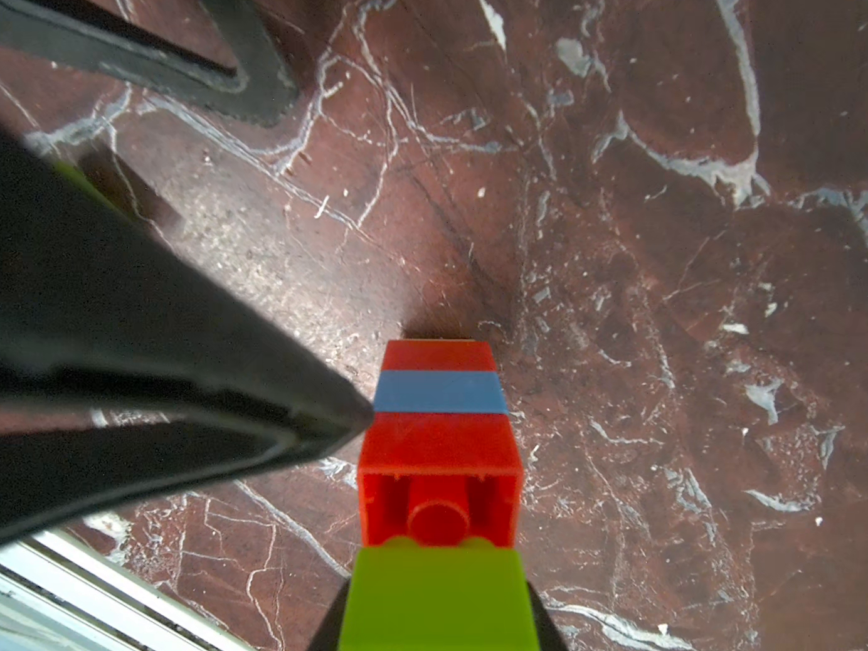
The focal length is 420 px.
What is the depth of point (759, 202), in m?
0.156
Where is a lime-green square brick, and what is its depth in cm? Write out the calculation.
Pixel: (438, 635)
Edge pixels: (339, 640), (537, 640)
Span in pixels = 537 − 339 = 198 px
Physical span ≈ 3.2 cm
Distance = focal length × physical span / span in pixels = 420 × 3.2 / 198 = 6.8 cm
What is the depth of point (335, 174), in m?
0.152
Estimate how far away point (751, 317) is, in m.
0.173
